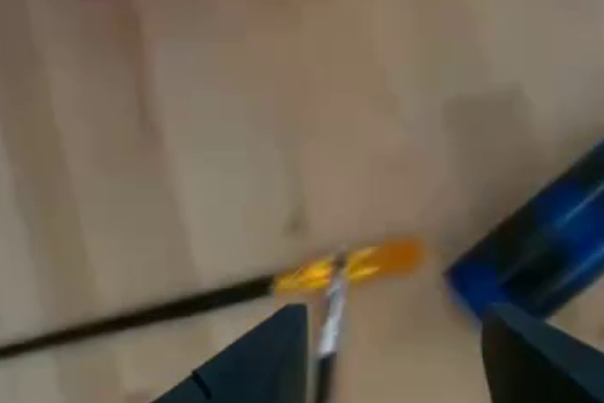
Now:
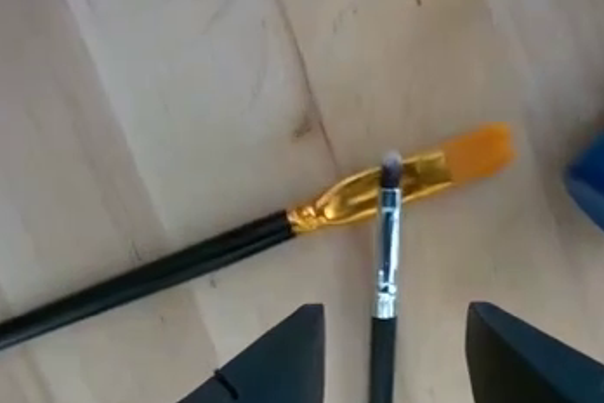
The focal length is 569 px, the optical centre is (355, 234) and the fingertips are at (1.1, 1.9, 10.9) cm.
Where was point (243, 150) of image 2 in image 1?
[256, 235]
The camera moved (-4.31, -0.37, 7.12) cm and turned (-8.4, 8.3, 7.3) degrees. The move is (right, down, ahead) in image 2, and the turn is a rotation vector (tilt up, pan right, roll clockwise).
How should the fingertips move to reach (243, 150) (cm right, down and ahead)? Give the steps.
Same point in image 1: (256, 235)
Lens distortion: small
Without the rotation = (256, 235) rotated by (8.4, -8.3, -7.3) degrees = (163, 168)
Parallax in x = 163 - 243 = -80 px
Pixels from centre = 163 - 355 = -192 px
Depth = (focal length · move right - pixels from centre · move ahead) / parallax = (569 · (-4.31) - (-192) · 7.12) / (-80) = (-2452.39 - (-1367.04)) / (-80) = -1085.35 / (-80) = 13.6 cm
Right of the camera = (x - centre x) · depth / focal length = (243 - 355) · 13.6 / 569 = -2.7 cm
Down from the camera = (y - centre y) · depth / focal length = (150 - 234) · 13.6 / 569 = -2.0 cm
From the fingertips = (right, down, depth) - fingertips = (-2.7, -2.0, 13.6) - (1.1, 1.9, 10.9) = (-3.8, -3.9, 2.7) cm
Would closing now pinch that exact spot? no
